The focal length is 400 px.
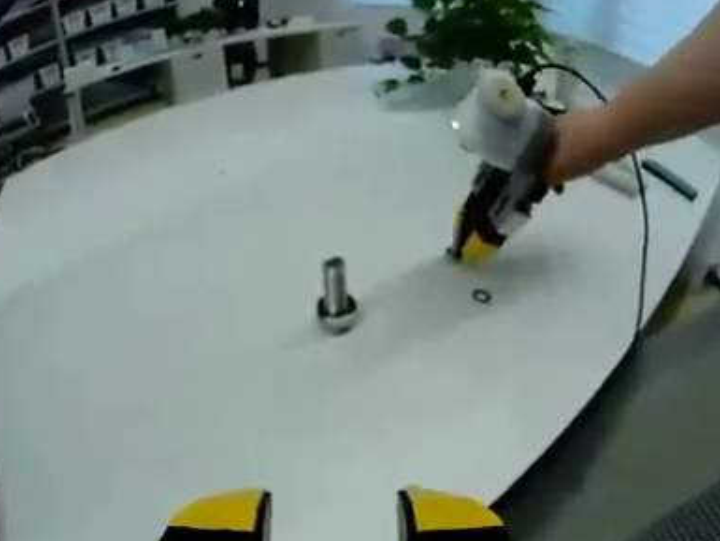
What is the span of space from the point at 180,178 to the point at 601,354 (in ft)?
2.150

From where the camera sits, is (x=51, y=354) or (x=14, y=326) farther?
(x=14, y=326)

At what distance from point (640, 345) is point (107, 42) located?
17.722 feet

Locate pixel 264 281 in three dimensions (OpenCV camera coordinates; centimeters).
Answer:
(-10.0, 1.1, 41.0)

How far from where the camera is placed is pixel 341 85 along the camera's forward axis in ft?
3.510

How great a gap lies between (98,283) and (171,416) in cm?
23.5

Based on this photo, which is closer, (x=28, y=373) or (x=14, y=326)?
(x=28, y=373)

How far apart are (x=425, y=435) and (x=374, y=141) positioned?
1.848ft

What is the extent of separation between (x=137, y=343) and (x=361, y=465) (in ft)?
0.811

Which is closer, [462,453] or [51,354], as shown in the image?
[462,453]

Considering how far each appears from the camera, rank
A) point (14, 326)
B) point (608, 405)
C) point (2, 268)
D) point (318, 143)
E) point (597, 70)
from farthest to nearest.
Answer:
point (597, 70)
point (318, 143)
point (2, 268)
point (14, 326)
point (608, 405)

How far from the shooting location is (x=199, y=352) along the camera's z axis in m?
0.336

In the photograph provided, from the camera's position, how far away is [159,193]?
22.78 inches

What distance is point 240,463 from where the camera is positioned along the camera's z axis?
10.10 inches

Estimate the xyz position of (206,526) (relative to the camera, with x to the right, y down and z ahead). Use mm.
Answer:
(-36, 60, 75)

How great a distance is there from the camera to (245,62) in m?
3.467

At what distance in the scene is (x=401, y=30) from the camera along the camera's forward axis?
35.46 inches

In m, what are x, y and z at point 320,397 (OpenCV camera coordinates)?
(-0.031, 0.101, 0.304)

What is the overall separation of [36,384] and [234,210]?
0.340 m

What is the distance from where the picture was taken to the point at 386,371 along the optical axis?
32.4 cm

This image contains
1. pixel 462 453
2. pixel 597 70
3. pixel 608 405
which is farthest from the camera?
pixel 597 70

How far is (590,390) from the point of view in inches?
12.01

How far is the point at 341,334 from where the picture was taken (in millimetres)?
356
